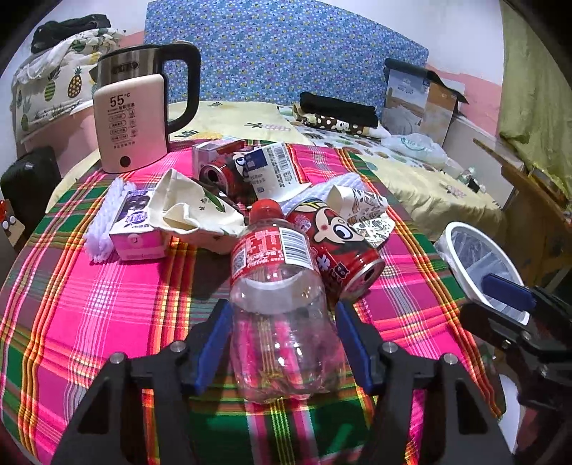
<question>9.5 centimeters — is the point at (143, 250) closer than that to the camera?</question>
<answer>No</answer>
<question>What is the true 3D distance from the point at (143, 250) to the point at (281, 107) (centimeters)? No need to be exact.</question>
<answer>130 centimeters</answer>
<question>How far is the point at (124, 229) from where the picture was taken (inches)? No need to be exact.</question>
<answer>6 inches</answer>
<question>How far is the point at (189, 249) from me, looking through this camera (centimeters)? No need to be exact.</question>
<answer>19 centimeters</answer>
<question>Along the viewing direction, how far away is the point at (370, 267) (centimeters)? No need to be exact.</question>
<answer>15 centimeters</answer>
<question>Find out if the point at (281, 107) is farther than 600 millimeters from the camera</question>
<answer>Yes</answer>
